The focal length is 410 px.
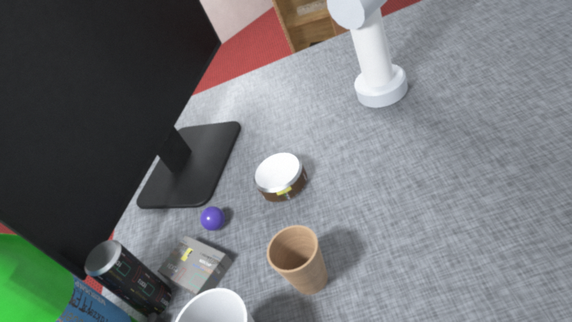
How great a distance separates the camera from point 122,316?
1.788ft

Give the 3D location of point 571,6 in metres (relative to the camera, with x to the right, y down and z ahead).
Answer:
(0.520, -0.281, 0.751)

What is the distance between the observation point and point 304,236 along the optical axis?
530mm

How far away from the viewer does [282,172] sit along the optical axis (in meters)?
0.666

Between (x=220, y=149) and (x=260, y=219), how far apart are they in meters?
0.207

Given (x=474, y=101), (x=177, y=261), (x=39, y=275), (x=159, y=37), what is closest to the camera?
(x=39, y=275)

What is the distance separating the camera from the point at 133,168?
2.218ft

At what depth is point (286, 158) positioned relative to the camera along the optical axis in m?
0.686

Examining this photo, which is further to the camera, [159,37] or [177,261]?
[159,37]

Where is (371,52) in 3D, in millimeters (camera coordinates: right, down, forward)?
(141, -180, 682)

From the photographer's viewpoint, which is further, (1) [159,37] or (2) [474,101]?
(1) [159,37]

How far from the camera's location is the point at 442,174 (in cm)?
59.8

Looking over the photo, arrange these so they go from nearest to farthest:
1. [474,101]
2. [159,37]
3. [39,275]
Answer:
[39,275]
[474,101]
[159,37]

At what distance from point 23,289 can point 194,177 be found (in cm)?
38.4

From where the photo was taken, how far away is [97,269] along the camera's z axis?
51.6 cm

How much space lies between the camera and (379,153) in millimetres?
669

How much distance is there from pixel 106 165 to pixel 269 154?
278 mm

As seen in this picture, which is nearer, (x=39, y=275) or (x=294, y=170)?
(x=39, y=275)

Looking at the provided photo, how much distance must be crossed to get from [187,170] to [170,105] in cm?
12.7

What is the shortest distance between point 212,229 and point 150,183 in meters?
0.227

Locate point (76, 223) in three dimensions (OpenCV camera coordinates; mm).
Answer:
(-290, 86, 571)

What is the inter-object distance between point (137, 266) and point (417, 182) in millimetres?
410

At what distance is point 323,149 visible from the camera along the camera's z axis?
721mm
